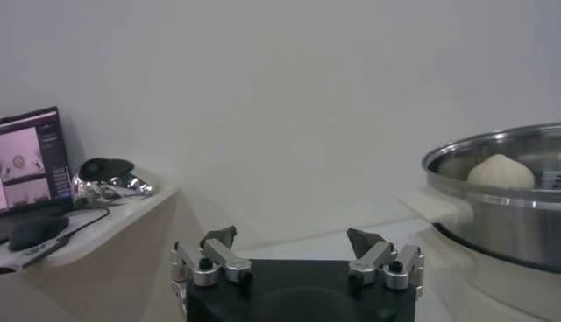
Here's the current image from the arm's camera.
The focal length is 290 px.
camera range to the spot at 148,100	70.2 cm.
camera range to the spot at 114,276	80.7 cm.
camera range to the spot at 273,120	68.7 cm.
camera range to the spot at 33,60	70.8 cm.
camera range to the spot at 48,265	40.5 cm.
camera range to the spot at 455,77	64.2 cm.
